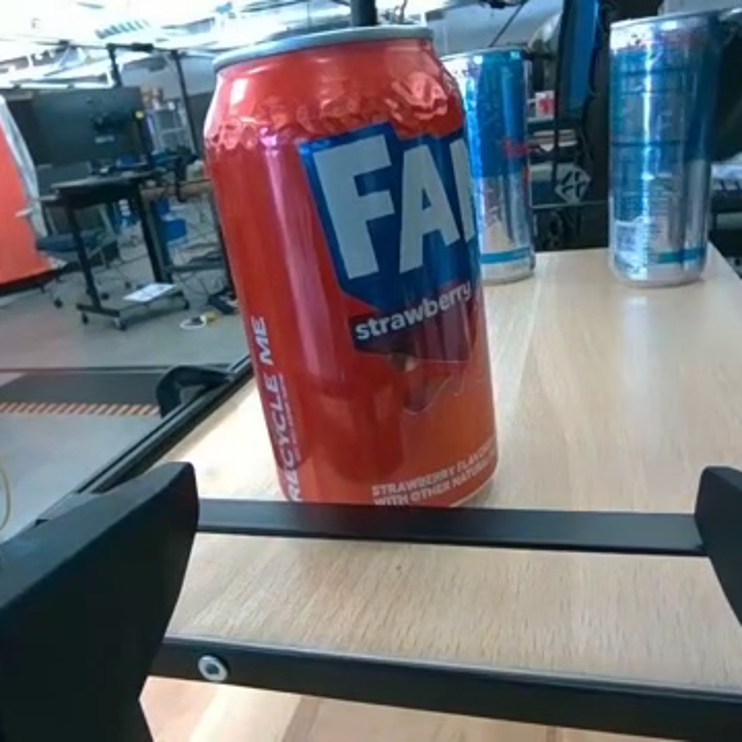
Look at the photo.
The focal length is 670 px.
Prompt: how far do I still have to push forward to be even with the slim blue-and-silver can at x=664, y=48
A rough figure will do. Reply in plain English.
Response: Approximately 28 cm.

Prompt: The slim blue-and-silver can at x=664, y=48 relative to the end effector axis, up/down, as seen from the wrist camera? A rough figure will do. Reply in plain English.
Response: Target offset 10 cm up.

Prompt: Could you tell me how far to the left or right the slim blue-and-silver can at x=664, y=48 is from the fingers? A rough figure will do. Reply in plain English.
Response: Roughly 13 cm right.

